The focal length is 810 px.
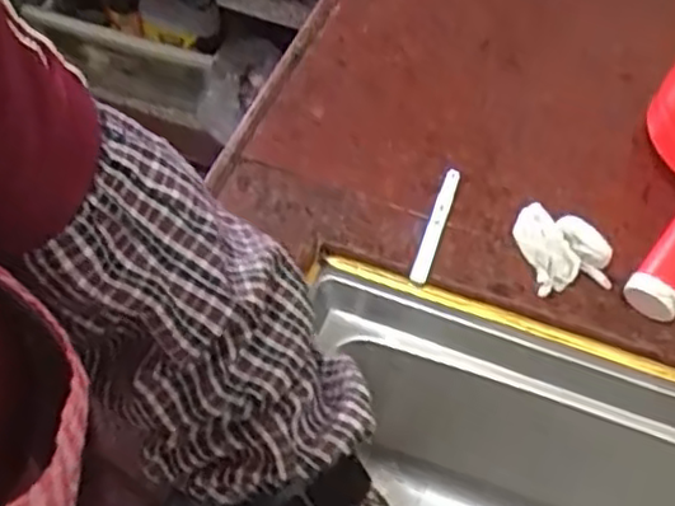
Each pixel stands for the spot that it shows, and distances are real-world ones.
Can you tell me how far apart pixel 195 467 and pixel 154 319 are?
0.284 ft

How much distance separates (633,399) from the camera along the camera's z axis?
0.539m

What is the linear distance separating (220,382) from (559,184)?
0.369 meters

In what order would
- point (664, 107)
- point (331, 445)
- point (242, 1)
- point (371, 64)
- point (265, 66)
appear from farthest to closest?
point (265, 66) → point (242, 1) → point (371, 64) → point (664, 107) → point (331, 445)

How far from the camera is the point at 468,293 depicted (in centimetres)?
56.3

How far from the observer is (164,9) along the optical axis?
1573 millimetres

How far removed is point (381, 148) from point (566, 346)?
0.707ft

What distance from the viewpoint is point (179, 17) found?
62.69 inches

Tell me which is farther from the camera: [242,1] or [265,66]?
[265,66]

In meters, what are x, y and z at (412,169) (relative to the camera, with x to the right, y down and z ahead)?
(0.059, -0.065, 0.634)

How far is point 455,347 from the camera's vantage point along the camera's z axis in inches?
22.21

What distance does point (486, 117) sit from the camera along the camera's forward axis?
0.682 meters

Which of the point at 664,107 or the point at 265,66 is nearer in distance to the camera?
the point at 664,107

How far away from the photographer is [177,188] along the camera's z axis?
13.04 inches

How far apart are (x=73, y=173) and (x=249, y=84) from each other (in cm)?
154.5

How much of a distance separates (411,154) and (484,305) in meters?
0.146

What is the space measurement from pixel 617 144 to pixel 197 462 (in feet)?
1.482

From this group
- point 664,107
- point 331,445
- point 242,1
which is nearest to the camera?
point 331,445

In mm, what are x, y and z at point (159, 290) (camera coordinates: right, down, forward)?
(-69, 15, 320)

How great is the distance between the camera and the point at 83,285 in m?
0.300

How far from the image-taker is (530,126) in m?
0.674

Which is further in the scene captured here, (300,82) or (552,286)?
(300,82)

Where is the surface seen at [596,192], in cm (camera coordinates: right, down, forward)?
(20.1, -4.7, 61.7)
